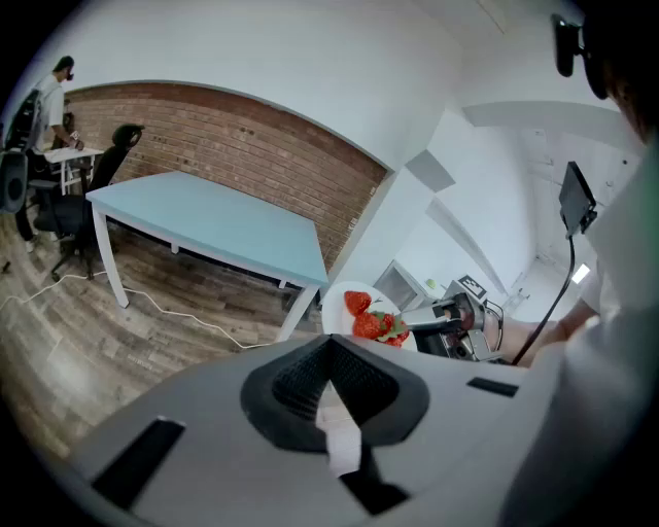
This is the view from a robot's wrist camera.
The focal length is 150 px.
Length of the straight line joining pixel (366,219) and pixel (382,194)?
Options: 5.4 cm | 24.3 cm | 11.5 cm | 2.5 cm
24.3 cm
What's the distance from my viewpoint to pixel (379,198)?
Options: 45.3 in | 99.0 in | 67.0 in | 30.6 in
45.3 in
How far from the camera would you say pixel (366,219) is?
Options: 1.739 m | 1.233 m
1.233 m
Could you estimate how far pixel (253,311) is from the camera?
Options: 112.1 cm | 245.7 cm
112.1 cm
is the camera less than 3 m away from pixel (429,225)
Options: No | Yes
Yes
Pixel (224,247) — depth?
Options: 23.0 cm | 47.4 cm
47.4 cm
